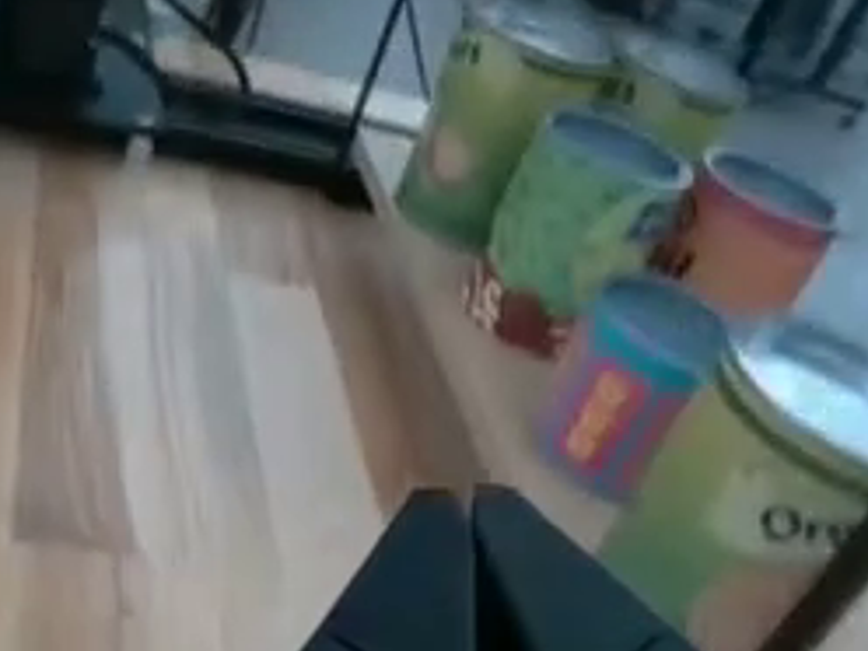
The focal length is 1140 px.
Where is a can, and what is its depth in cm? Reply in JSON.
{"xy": [526, 57], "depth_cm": 47.3}
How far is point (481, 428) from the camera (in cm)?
41.5
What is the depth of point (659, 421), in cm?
38.0
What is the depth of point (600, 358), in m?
0.384
